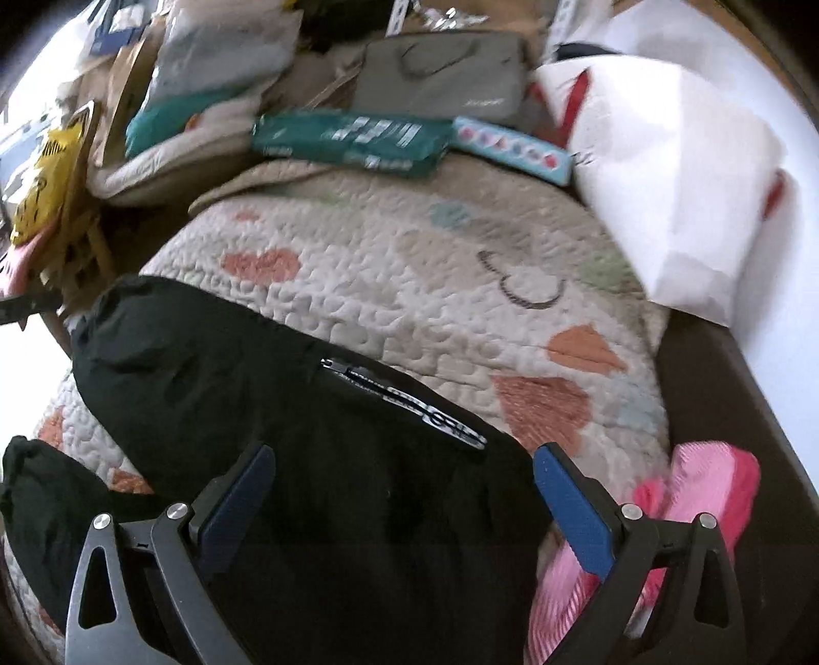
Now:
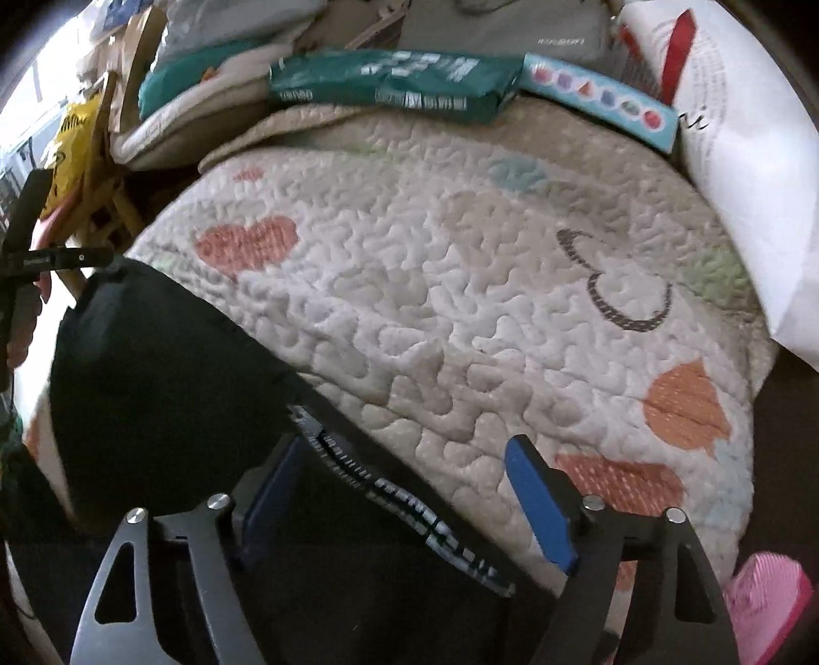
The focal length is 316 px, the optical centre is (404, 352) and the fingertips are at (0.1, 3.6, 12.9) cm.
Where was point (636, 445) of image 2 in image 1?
[541, 366]
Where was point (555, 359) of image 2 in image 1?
[480, 328]
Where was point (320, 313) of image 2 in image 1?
[336, 305]
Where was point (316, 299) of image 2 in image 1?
[331, 297]
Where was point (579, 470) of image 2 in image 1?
[507, 384]
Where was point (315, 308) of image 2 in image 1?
[331, 302]
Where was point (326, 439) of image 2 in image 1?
[352, 373]
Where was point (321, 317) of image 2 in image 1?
[336, 308]
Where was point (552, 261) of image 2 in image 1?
[474, 271]
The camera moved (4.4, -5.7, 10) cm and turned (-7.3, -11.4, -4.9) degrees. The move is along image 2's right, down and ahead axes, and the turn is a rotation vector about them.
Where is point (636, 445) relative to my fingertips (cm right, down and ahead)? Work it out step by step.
In image 1: (541, 366)
Lens distortion: too large to triangulate
Depth by eye ≈ 13.7 cm
Right of the camera ≈ 13.1 cm
Down from the camera ≈ 5.3 cm
From the fingertips = (right, down, depth) - fingertips = (13.1, 5.3, 13.7) - (0.1, 3.6, 12.9) = (13.0, 1.7, 0.8) cm
Between the fingers? no
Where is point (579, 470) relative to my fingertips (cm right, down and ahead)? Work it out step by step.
In image 1: (507, 384)
Lens distortion: too large to triangulate
Depth by eye ≈ 14.0 cm
Right of the camera ≈ 9.3 cm
Down from the camera ≈ 6.2 cm
From the fingertips = (right, down, depth) - fingertips = (9.3, 6.2, 14.0) - (0.1, 3.6, 12.9) = (9.2, 2.6, 1.1) cm
Between the fingers? no
